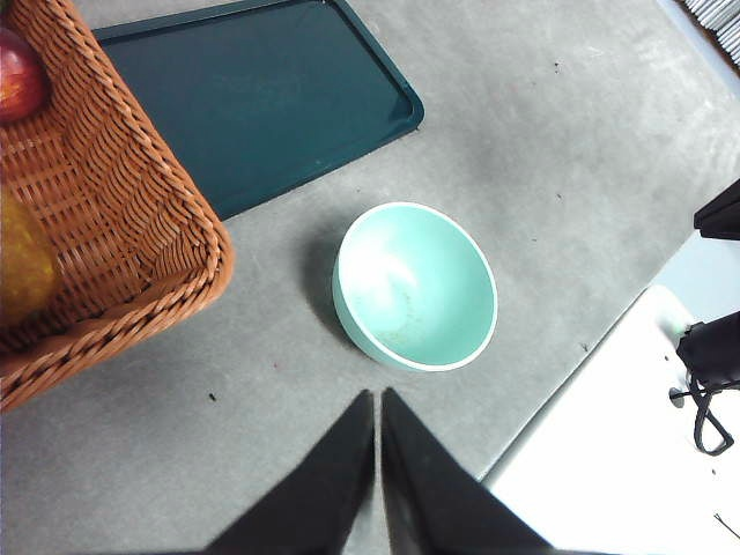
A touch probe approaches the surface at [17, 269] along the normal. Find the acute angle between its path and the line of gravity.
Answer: Approximately 37 deg.
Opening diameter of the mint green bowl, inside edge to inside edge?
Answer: Approximately 11.7cm.
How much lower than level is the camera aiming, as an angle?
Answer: Approximately 56 deg.
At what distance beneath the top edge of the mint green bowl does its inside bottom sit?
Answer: Approximately 4.6cm.
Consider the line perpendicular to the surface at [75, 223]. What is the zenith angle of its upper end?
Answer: Approximately 1 deg.
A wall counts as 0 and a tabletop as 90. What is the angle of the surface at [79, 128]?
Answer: Approximately 21 deg.
